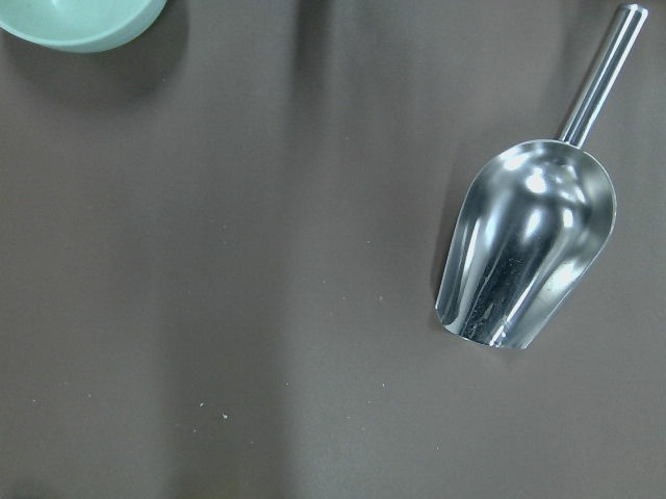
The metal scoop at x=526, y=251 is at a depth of thirty-three centimetres.
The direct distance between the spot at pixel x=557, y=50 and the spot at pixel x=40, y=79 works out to thirty-eight centimetres.
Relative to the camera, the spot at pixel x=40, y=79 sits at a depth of thirty-five centimetres.
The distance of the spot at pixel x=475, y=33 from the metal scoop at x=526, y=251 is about sixteen centimetres.
